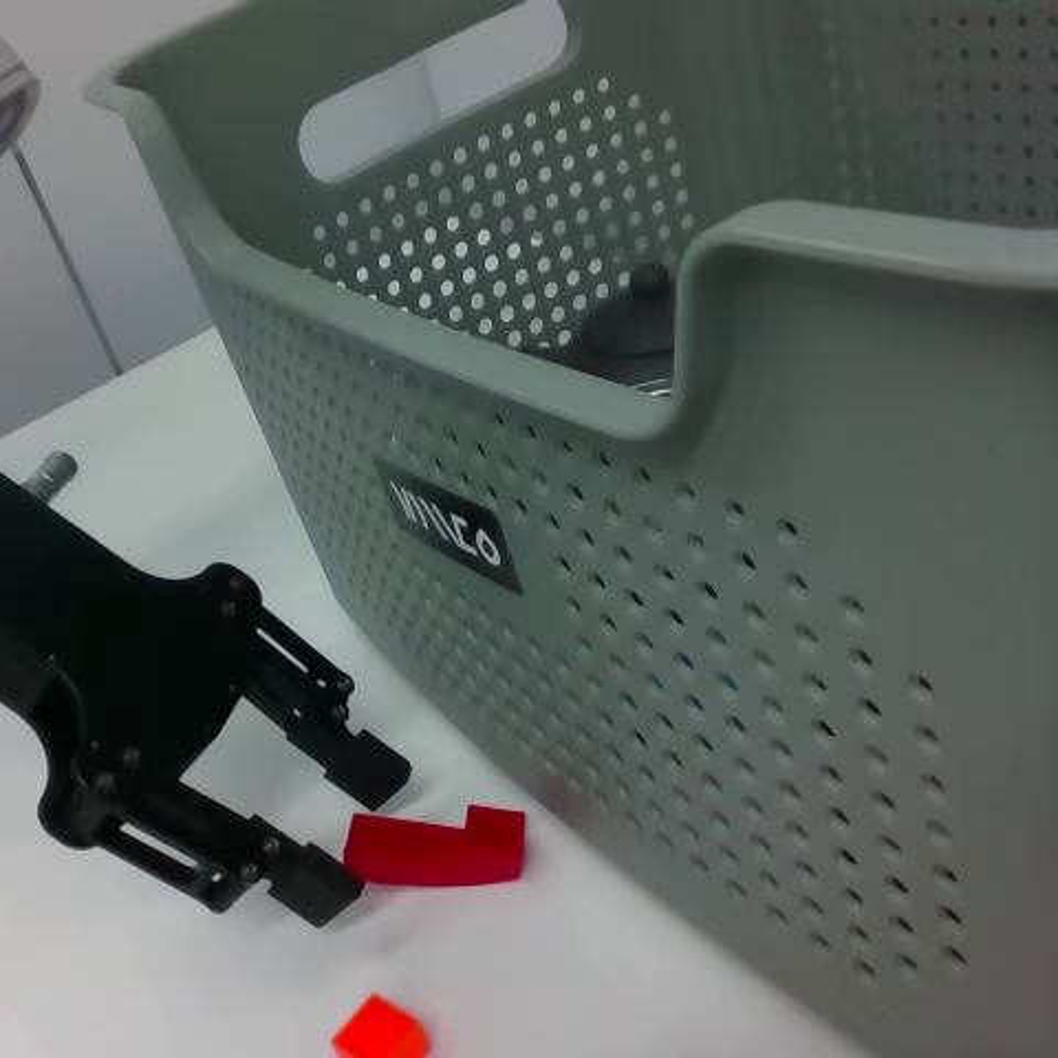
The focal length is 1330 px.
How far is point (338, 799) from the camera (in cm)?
39.3
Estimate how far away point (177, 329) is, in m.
0.859
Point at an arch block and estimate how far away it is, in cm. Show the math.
Location: (435, 847)
Edges: (344, 846), (525, 846)
Size in the image = 525 - 344 = 181 px
True size: about 4.8 cm
Depth = focal length * true size / size in the image = 1330 * 4.8 / 181 = 35.3 cm
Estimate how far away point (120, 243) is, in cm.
82.2
